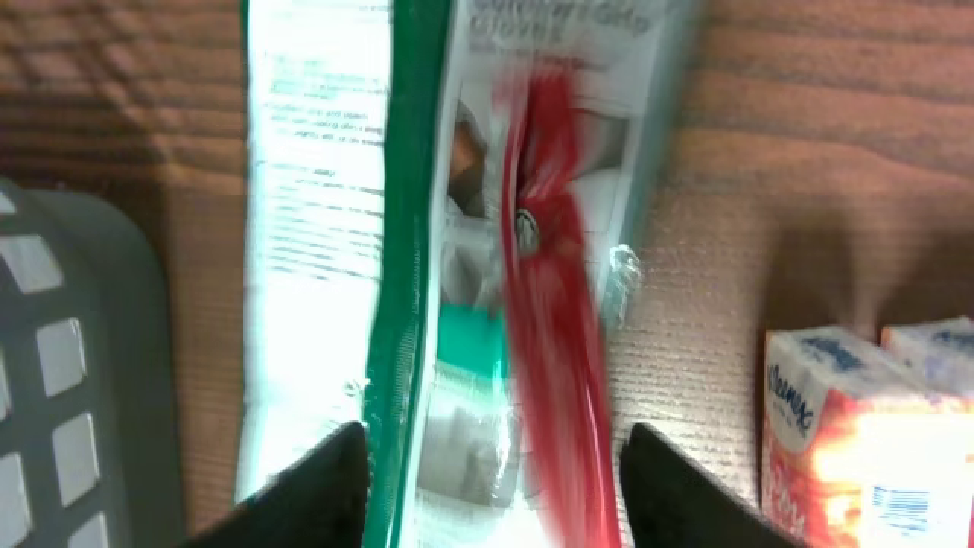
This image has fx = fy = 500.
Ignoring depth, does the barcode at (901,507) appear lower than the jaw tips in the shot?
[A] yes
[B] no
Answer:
A
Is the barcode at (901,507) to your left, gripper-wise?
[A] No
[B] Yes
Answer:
A
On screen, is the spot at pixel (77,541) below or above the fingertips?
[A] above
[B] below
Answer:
B
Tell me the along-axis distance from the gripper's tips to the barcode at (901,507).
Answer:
6 millimetres.
